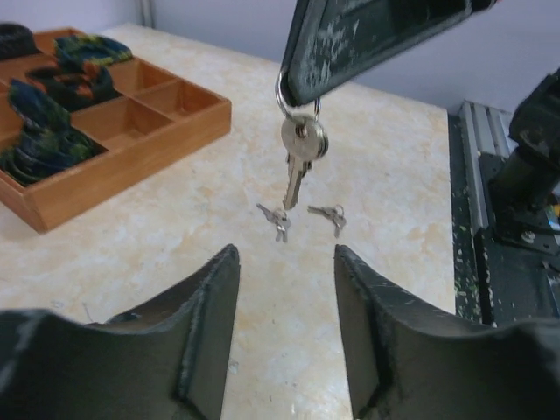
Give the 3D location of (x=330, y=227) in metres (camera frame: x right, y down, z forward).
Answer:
(0.049, 0.018, 0.366)

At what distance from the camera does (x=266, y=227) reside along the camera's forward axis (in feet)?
1.16

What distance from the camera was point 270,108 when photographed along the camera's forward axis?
21.42 inches

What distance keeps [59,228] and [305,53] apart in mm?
298

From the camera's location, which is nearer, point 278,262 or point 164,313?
point 164,313

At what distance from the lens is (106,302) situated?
0.878ft

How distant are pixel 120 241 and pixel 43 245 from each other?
0.06m

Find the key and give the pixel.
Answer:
(297, 171)

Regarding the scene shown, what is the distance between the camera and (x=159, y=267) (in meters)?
0.30

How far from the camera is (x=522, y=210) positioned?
41.9 cm

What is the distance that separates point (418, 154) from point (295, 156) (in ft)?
1.39

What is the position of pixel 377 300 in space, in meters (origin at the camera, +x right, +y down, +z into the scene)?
(0.024, 0.023, 0.087)

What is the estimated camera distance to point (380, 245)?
0.36 m

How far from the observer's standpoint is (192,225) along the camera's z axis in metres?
0.34

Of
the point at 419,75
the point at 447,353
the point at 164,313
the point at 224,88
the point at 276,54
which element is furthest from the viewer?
the point at 276,54

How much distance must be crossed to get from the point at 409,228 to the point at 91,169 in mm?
332

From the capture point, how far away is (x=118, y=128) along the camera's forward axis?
41.9 centimetres
